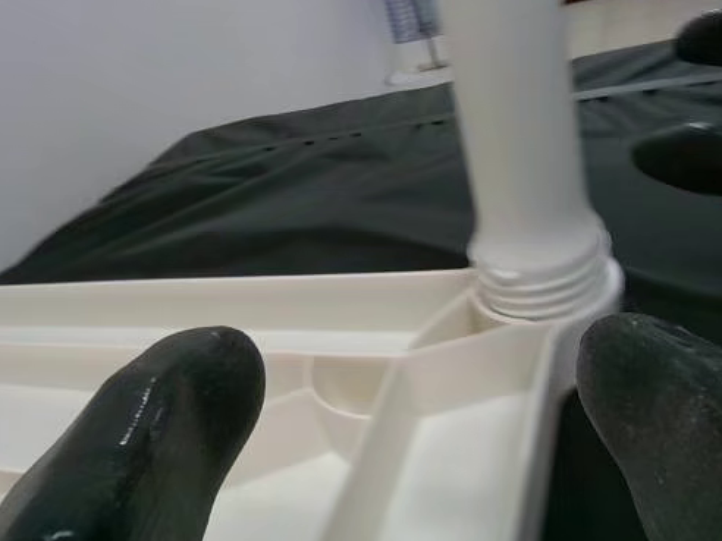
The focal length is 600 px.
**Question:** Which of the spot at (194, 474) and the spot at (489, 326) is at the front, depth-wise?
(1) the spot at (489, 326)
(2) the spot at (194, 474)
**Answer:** 2

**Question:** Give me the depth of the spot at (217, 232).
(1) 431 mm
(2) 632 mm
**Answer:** 1

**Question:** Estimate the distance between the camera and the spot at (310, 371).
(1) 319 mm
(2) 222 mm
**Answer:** 2

